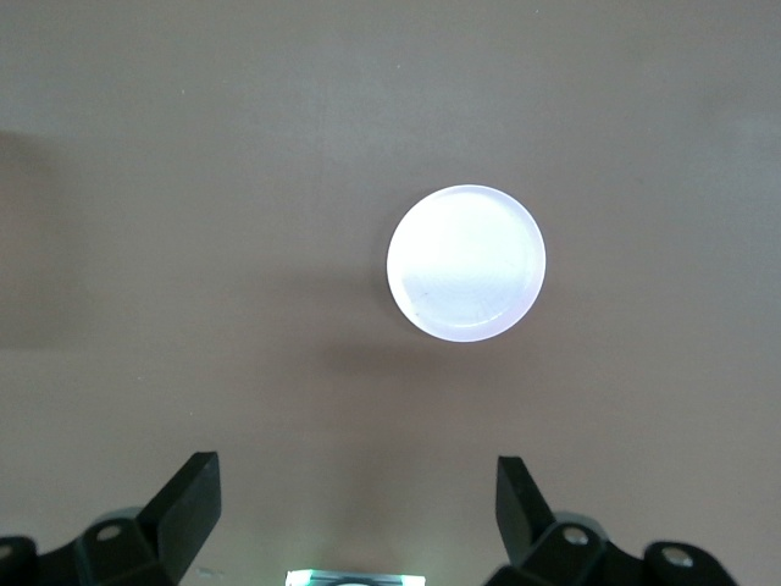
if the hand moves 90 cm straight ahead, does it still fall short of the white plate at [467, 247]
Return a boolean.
false
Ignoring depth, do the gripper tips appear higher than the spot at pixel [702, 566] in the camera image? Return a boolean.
true
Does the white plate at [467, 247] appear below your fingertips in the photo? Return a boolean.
false
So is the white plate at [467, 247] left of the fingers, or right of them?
right
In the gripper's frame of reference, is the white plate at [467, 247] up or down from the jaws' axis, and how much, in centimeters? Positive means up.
7.0
